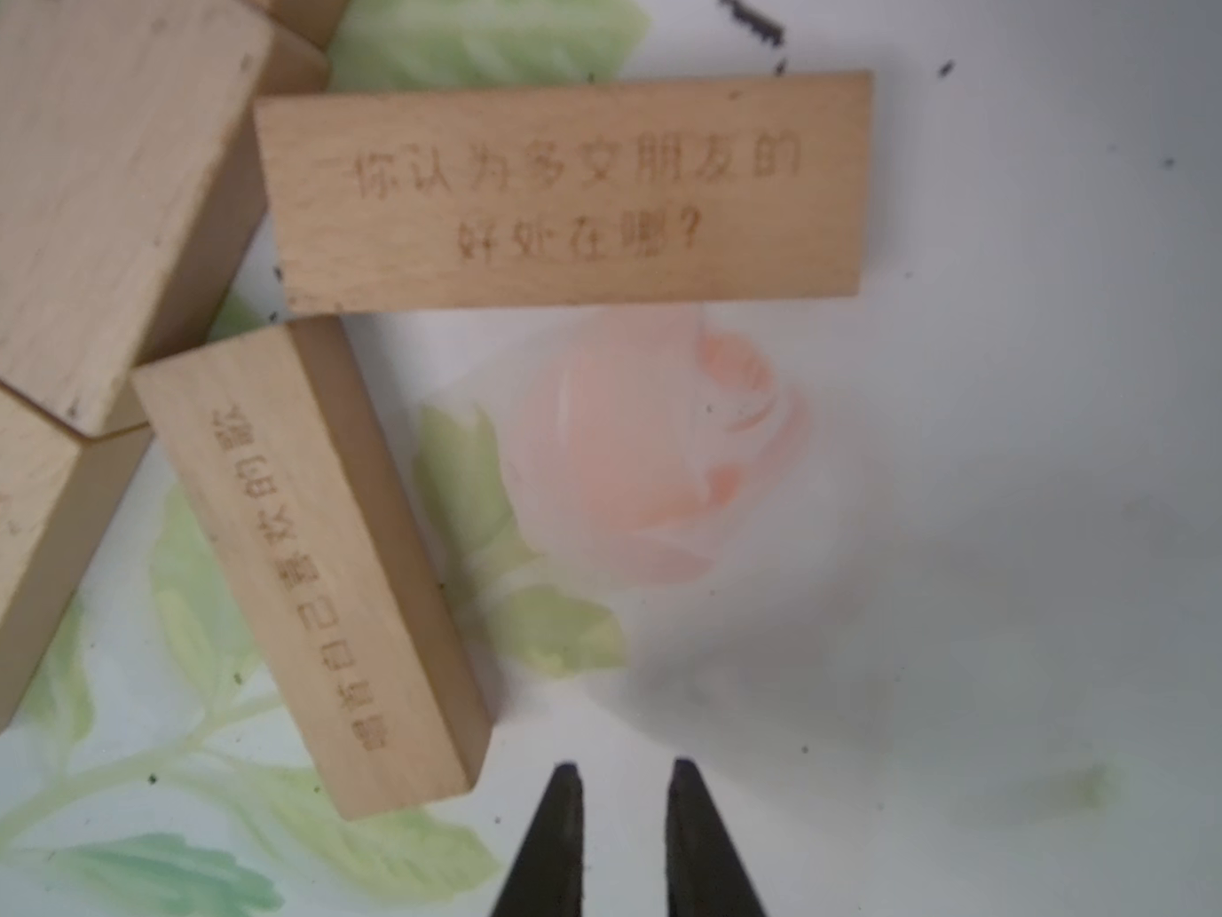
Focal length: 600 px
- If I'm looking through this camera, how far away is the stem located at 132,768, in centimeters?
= 12.4
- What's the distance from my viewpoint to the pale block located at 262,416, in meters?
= 0.088
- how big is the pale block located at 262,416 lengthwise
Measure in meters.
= 0.077
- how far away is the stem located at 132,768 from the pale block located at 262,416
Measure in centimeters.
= 9.0
